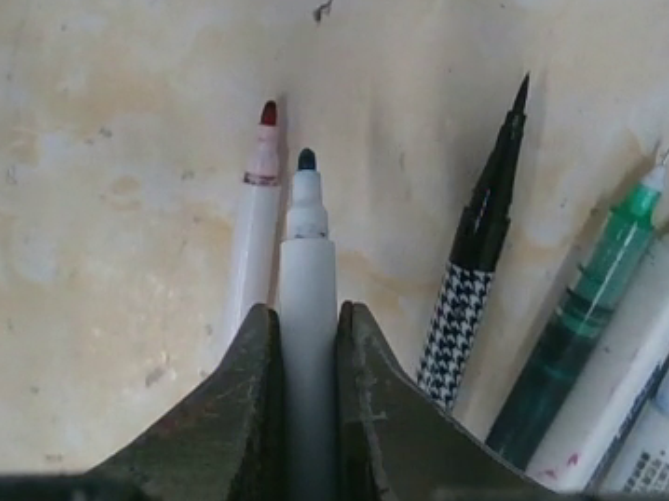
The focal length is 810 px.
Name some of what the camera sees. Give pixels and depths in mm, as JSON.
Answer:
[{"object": "red-tipped pen", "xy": [259, 198], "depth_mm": 175}, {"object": "white pen", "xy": [306, 248], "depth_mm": 131}]

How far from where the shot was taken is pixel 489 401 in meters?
0.170

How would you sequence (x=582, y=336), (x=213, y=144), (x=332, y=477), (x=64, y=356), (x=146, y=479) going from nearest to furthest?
1. (x=146, y=479)
2. (x=332, y=477)
3. (x=582, y=336)
4. (x=213, y=144)
5. (x=64, y=356)

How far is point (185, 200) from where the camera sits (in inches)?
7.10

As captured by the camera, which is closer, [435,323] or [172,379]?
[435,323]

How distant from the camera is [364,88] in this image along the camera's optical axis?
0.163 m

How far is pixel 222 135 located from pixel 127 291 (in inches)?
1.77

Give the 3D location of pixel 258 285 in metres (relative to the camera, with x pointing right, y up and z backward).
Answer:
(-0.017, -0.008, -0.180)

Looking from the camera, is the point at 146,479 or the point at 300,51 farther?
the point at 300,51

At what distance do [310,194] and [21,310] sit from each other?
0.097 m

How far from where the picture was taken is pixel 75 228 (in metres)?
0.190

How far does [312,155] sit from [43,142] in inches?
2.66

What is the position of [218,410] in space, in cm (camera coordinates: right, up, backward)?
(-1.3, -1.8, -9.4)

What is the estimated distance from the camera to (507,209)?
0.156 m

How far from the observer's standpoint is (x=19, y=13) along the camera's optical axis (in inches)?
7.17

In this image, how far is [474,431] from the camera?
0.566 ft

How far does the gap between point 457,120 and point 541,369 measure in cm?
5.2

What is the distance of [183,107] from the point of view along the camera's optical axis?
6.91 inches
